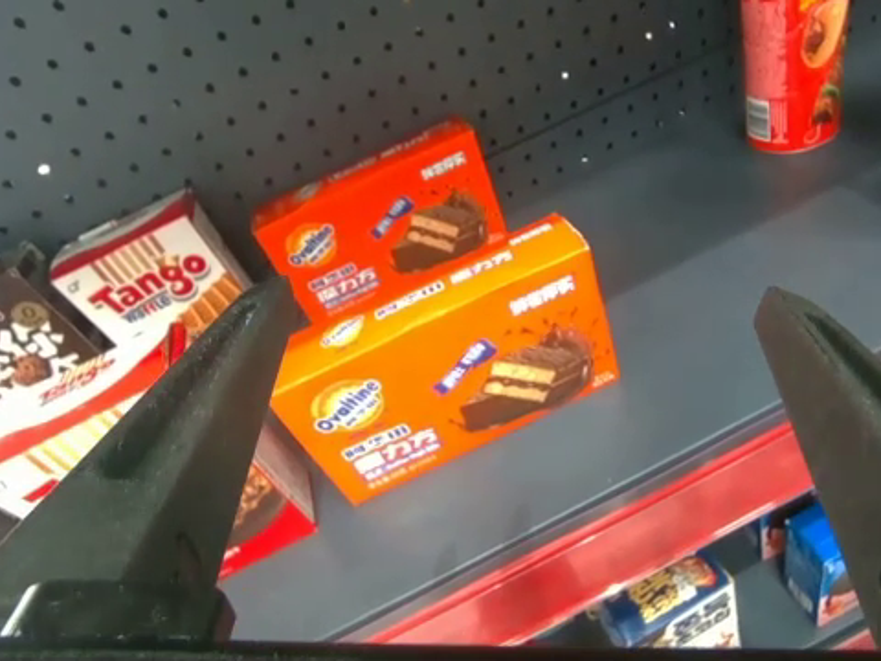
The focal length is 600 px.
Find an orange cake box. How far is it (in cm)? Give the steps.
Location: (437, 369)
Edges: (294, 433), (600, 292)
Apparent span = √((600 − 294)² + (433 − 292)²) = 337 px
Physical span ≈ 17.2 cm
Depth = focal length × physical span ÷ apparent span = 600 × 17.2 ÷ 337 = 30.6 cm
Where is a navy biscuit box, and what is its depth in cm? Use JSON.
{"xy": [814, 562], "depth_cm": 54.7}
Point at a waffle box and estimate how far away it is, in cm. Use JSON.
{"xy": [149, 274], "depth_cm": 40.3}
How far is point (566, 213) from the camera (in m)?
0.50
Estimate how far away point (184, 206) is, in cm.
40.3
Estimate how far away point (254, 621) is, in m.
0.32
